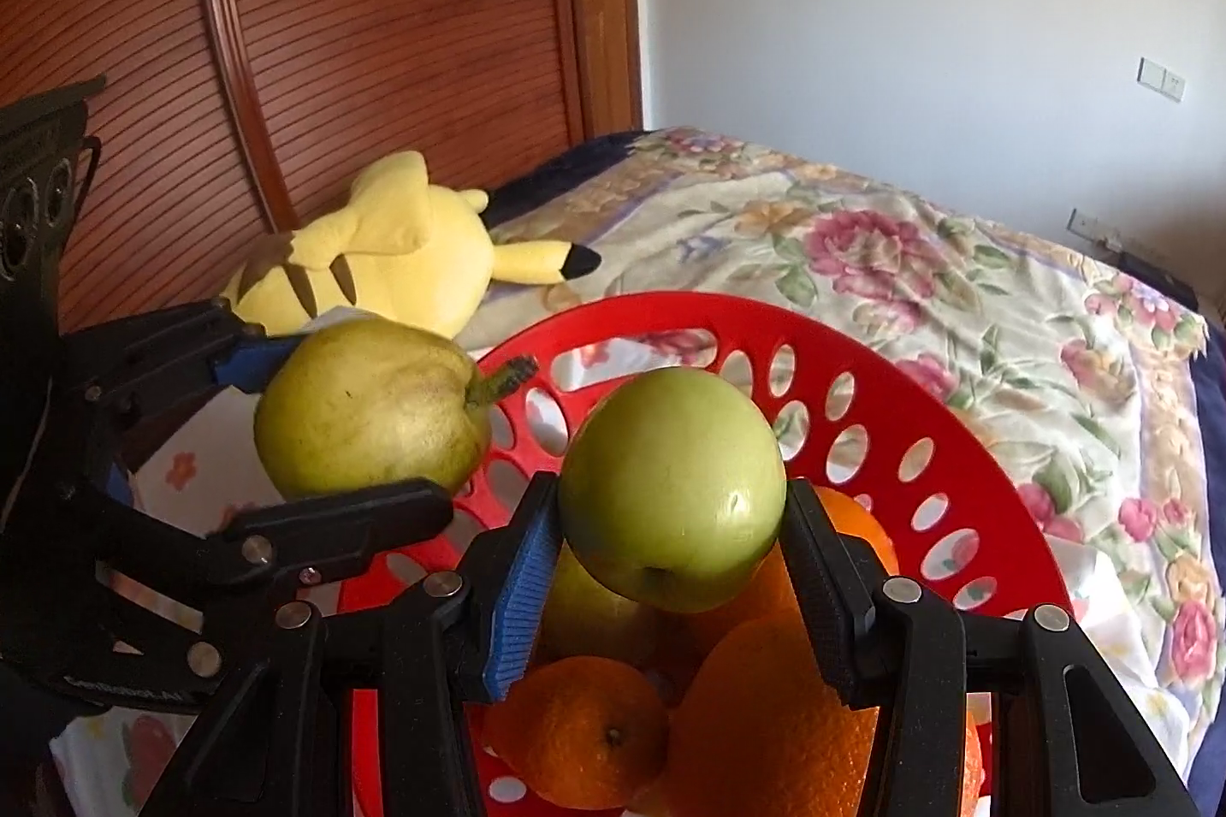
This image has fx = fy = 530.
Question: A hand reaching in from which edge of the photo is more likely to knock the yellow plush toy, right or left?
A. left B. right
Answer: A.

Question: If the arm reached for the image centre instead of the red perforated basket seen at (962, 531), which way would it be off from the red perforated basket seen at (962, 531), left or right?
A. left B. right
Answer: A.

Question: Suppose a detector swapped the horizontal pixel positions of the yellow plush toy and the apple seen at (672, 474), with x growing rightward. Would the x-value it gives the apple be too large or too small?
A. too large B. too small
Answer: B.

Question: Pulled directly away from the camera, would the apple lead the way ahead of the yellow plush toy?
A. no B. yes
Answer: A.

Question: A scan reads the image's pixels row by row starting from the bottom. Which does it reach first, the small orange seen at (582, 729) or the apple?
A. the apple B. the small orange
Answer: B.

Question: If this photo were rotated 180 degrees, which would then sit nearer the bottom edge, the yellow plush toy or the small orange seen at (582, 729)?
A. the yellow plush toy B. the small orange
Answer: A.

